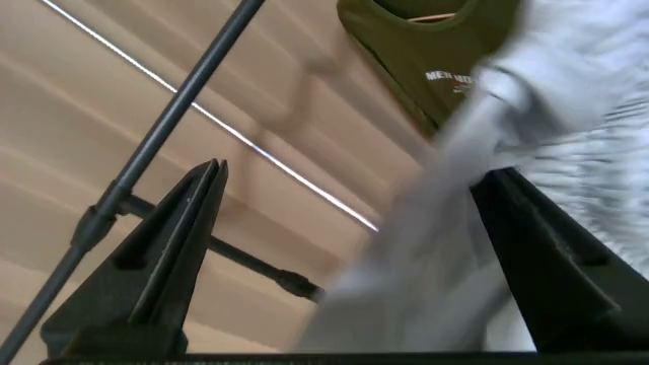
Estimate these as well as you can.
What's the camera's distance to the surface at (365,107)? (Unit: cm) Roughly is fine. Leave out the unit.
81
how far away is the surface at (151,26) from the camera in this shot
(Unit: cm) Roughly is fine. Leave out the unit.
53
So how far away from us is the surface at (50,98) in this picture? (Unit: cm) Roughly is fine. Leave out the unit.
52
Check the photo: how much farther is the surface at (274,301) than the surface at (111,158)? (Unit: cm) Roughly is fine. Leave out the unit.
30
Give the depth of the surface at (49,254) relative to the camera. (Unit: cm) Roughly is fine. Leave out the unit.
55
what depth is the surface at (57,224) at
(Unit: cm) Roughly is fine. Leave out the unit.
56
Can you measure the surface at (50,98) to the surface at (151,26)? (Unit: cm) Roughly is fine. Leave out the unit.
20
